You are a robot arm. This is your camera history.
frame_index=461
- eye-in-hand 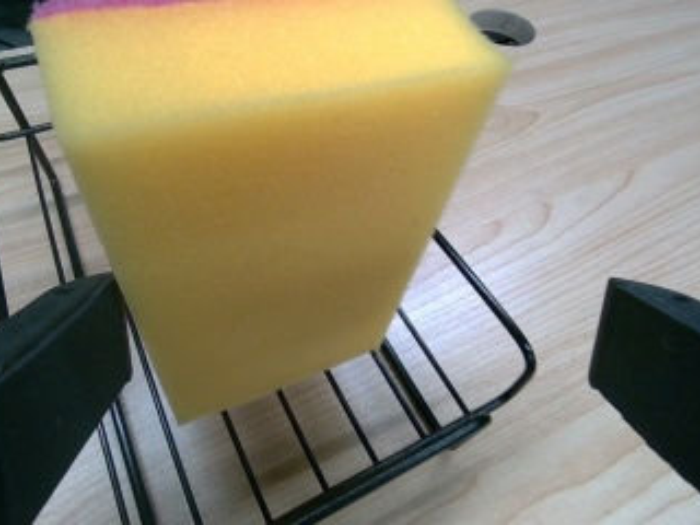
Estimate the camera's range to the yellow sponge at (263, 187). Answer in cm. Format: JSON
{"value_cm": 7.6}
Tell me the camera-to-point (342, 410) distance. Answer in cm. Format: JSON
{"value_cm": 18.5}
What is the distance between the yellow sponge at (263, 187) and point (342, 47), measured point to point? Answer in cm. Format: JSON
{"value_cm": 2.5}
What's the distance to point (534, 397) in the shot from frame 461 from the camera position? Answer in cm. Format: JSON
{"value_cm": 19.9}
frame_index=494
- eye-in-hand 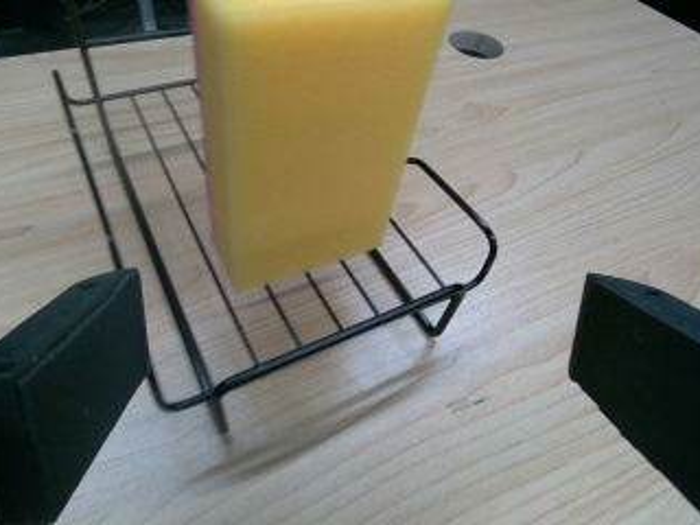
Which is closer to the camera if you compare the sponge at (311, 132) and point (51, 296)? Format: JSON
{"value": "sponge at (311, 132)"}
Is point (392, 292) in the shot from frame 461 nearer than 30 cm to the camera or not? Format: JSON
{"value": true}
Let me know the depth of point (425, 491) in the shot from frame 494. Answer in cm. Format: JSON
{"value_cm": 18.8}
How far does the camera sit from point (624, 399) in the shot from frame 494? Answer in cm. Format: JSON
{"value_cm": 8.4}
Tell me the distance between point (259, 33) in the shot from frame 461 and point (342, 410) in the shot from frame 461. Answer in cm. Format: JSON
{"value_cm": 14.6}
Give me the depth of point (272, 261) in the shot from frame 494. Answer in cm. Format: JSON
{"value_cm": 18.5}
